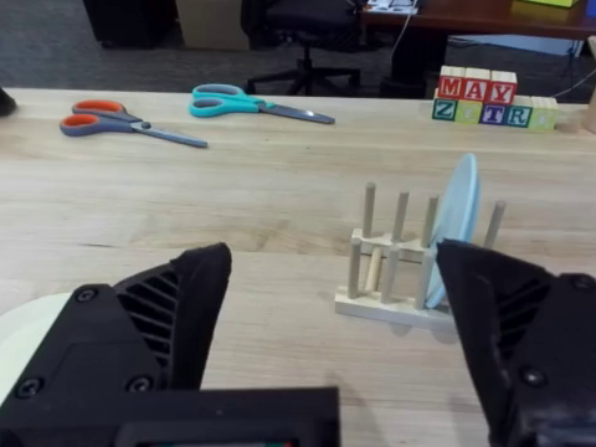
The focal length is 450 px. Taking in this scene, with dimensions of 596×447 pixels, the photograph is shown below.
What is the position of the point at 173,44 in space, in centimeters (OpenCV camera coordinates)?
(-90.3, -130.9, 336.1)

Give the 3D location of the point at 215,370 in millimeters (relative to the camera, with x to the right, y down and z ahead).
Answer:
(-57, 103, 323)

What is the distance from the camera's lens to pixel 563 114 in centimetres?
58.2

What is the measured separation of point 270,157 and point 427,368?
30.5 centimetres

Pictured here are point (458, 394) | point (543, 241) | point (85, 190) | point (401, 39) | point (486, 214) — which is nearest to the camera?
point (458, 394)

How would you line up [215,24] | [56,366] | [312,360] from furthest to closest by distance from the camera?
1. [215,24]
2. [312,360]
3. [56,366]

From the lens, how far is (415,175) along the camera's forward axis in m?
0.49

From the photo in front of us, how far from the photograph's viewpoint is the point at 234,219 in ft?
1.47

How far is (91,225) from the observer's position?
45.1cm

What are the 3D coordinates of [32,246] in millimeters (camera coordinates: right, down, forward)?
(-240, 21, 431)

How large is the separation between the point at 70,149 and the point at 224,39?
285.9 centimetres

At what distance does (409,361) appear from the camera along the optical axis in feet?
1.04

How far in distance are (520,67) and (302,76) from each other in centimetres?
141.3

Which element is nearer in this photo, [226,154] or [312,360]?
[312,360]

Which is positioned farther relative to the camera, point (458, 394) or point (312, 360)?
point (312, 360)

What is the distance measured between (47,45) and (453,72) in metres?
3.68

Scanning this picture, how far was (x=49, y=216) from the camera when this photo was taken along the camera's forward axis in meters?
0.46

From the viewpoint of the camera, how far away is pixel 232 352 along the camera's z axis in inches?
13.14

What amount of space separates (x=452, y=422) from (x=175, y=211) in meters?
0.31

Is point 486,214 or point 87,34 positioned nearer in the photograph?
point 486,214

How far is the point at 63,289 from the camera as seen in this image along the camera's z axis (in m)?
0.39

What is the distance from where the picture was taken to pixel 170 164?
526mm

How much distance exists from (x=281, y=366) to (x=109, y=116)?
1.399ft
